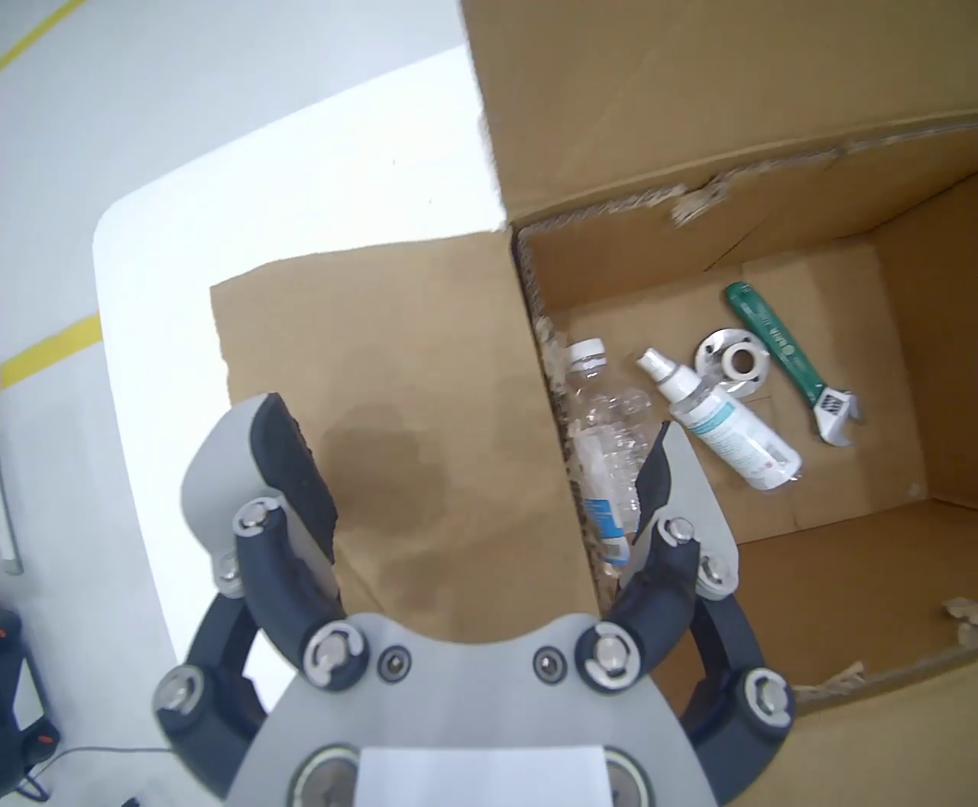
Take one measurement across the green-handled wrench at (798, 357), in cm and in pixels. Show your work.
True size ~ 13.3 cm
Opposite edges: (747, 283), (844, 424)
Size in the image = sqrt((844 - 747)**2 + (424 - 283)**2) = 171 px
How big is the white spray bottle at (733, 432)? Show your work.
True size ~ 13.5 cm
Opposite edges: (644, 353), (788, 480)
Size in the image = sqrt((788 - 644)**2 + (480 - 353)**2) = 192 px
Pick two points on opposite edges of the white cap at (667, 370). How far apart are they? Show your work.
True size ~ 4.4 cm
Opposite edges: (648, 349), (689, 394)
Size in the image = sqrt((689 - 648)**2 + (394 - 349)**2) = 61 px
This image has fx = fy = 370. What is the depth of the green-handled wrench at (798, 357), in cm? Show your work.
Depth = focal length * true size / size in the image = 370 * 13.3 / 171 = 28.8 cm
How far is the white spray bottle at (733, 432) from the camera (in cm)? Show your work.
Depth = focal length * true size / size in the image = 370 * 13.5 / 192 = 26.0 cm
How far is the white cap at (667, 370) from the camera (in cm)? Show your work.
Depth = focal length * true size / size in the image = 370 * 4.4 / 61 = 26.7 cm
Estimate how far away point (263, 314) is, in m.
0.160
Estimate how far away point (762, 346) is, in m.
0.279
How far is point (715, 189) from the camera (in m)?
0.159
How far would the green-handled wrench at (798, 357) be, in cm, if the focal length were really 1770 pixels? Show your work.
Depth = focal length * true size / size in the image = 1770 * 13.3 / 171 = 137.7 cm
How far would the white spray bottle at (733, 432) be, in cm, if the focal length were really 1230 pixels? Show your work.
Depth = focal length * true size / size in the image = 1230 * 13.5 / 192 = 86.5 cm
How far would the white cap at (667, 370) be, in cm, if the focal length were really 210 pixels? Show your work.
Depth = focal length * true size / size in the image = 210 * 4.4 / 61 = 15.1 cm
